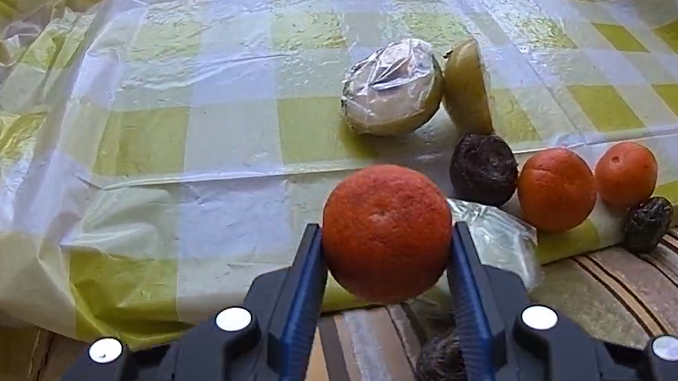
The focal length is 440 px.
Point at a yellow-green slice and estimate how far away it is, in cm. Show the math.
Pixel: (467, 89)
Edge pixels: (441, 92), (485, 85)
Size in the image = √((485 - 441)² + (92 - 85)²) = 45 px
Actual size ≈ 2.6 cm
Depth = focal length · actual size / size in the image = 440 · 2.6 / 45 = 25.4 cm
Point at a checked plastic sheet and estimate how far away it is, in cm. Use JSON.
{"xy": [178, 60], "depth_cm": 29.4}
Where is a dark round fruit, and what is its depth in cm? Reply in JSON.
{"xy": [445, 373], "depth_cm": 13.2}
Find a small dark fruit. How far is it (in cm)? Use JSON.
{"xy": [647, 225], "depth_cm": 22.3}
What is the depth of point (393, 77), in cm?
25.1
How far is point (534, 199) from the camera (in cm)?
21.5
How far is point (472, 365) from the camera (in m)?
0.075
